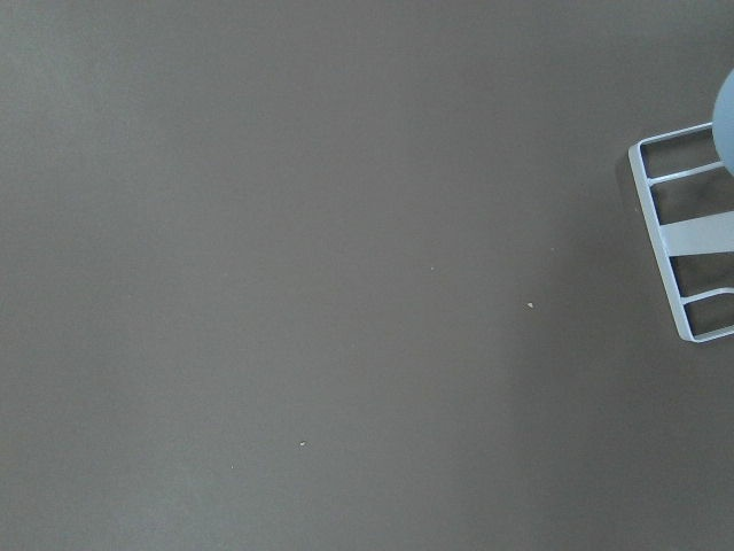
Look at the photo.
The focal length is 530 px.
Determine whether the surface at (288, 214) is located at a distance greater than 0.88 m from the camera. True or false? false
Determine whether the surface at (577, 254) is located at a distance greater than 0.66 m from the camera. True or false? false
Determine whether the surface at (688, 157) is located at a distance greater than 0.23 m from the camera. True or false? true
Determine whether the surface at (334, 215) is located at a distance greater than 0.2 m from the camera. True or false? true
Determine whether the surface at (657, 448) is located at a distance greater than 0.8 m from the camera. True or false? false
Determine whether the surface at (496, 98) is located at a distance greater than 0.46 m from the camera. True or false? false
